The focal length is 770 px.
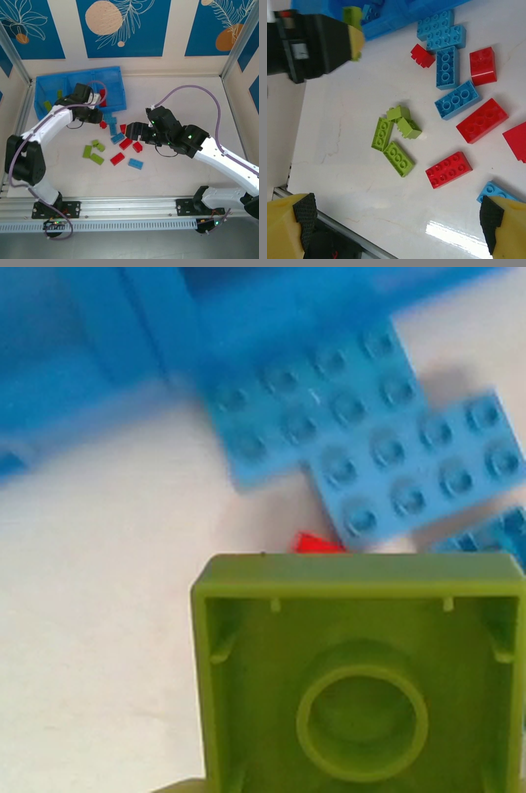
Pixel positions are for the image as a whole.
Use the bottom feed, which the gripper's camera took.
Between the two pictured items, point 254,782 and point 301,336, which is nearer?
point 254,782

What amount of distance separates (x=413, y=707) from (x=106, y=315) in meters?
0.131

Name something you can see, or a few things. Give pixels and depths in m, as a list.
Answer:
- lime green lego [362, 733]: 0.077 m

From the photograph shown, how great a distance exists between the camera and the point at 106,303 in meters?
0.175

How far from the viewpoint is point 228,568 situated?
0.249 feet

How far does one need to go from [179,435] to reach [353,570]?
7.18 inches

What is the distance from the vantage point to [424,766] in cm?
7.7

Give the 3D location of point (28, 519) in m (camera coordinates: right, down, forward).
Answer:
(-0.071, -0.003, 0.246)

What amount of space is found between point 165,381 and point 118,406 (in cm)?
1.5

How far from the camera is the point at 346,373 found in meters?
0.234

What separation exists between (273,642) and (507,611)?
0.023 meters

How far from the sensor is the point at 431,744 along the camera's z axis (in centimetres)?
7.6

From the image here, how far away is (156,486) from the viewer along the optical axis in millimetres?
248

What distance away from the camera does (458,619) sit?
0.241 ft

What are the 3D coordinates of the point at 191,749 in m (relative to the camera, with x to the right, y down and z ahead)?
(-0.021, 0.067, 0.239)

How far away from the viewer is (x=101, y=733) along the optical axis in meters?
0.239

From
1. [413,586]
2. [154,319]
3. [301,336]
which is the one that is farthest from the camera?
[301,336]

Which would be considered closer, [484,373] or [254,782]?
[254,782]
